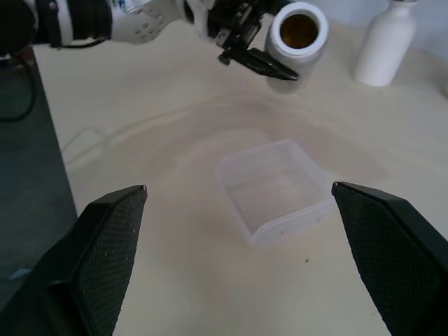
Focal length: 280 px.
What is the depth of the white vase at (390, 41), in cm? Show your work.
Actual size ≈ 7.8 cm
Opposite edges: (367, 32), (408, 48)
Apparent size = √((408 - 367)² + (48 - 32)²) = 44 px
Depth = focal length × actual size / apparent size = 280 × 7.8 / 44 = 49.6 cm
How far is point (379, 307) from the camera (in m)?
0.073
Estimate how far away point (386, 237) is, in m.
0.071
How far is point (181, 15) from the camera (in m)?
0.303
